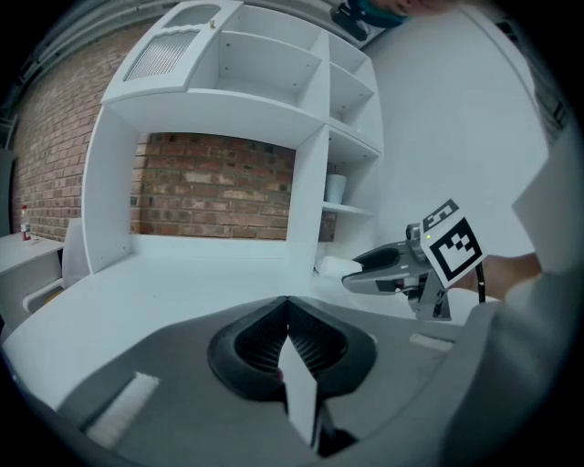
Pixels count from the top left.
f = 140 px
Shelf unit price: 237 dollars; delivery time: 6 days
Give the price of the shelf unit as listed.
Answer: 237 dollars
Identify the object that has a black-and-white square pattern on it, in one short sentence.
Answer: It is a grey and black hand-held gripper with a marker cube attached.
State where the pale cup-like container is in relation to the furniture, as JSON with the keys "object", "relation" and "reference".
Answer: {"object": "pale cup-like container", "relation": "on", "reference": "white shelf"}
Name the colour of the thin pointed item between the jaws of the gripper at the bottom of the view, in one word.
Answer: White
what is distance between the spot near (335, 267) and the spot at (291, 136)
Reply in plain English.
Answer: Close to 0.494 m.
